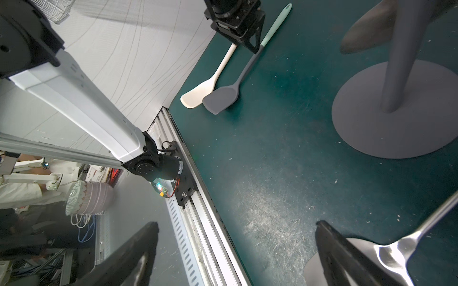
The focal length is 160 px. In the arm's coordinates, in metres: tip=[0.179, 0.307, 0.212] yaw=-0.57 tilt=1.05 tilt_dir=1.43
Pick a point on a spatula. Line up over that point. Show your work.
Spatula: at (218, 100)
Where the gripper would land: (313, 226)
Offset right in the image ≈ -0.173 m
Offset up in the image ≈ 0.273 m
Image right, in the arm's axes = (cos(yaw), sin(yaw)) = (cos(-0.57), sin(-0.57)) = (0.842, -0.540)
Image up, in the arm's axes = (-sin(yaw), cos(yaw)) = (0.540, 0.842)
Move = offset right × image right + offset up × image up = -0.173 × (0.842, -0.540) + 0.273 × (0.540, 0.842) = (0.002, 0.323) m
Target = tip + move = (0.179, 0.307) + (0.002, 0.323) = (0.181, 0.630) m
Distance to move = √(0.002² + 0.323²) = 0.323 m
Already lined up (within 0.02 m)? 0.323 ≥ 0.02, so no
